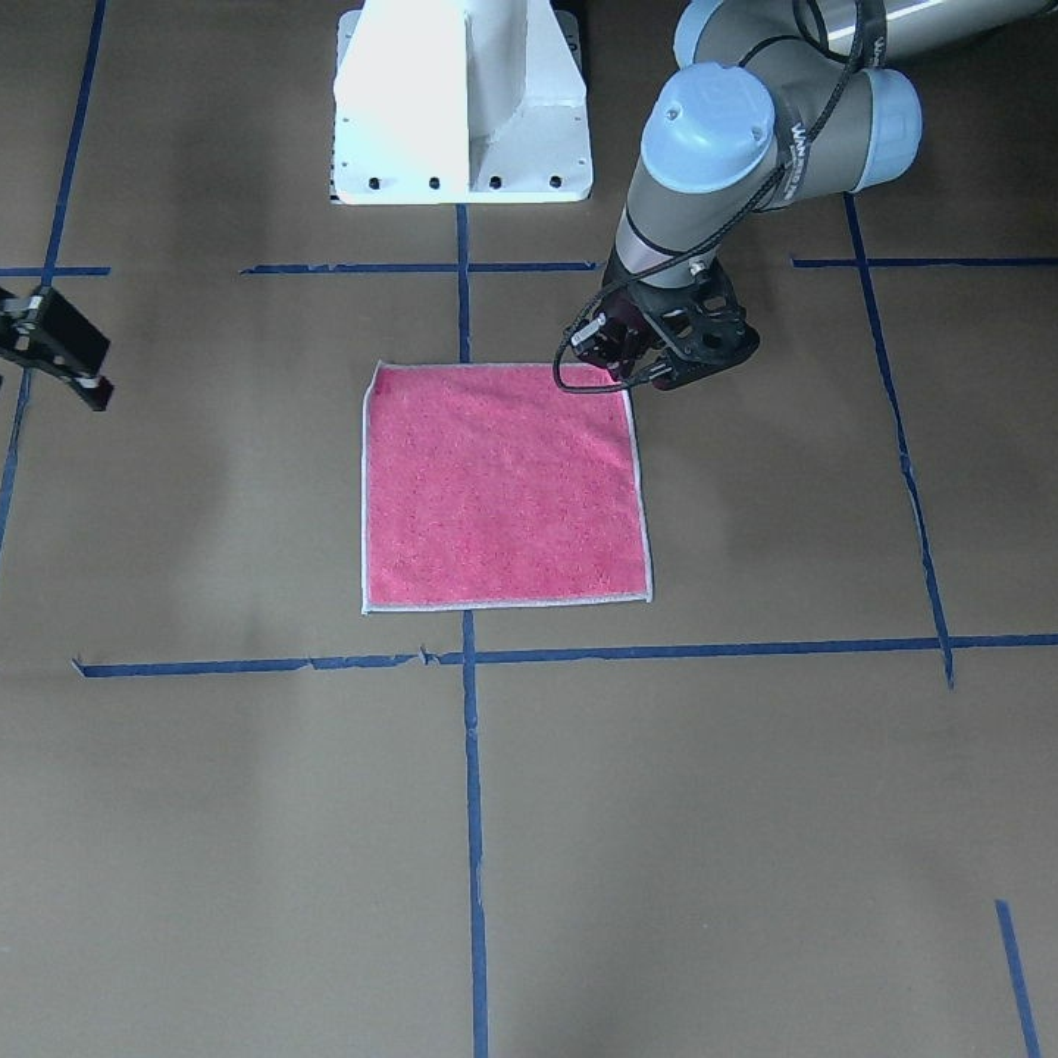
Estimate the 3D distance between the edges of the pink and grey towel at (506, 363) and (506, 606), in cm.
23.7
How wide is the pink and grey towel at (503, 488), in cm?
24.9
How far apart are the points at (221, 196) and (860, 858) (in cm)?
85.2
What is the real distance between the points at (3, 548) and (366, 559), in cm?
30.5
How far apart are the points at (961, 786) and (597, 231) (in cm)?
61.5
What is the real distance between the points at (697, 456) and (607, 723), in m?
0.262
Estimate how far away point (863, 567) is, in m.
0.885
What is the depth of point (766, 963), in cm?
75.1
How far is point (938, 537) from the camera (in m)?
0.899
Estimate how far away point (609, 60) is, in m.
1.121
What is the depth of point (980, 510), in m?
0.915
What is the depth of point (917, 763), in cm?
81.5
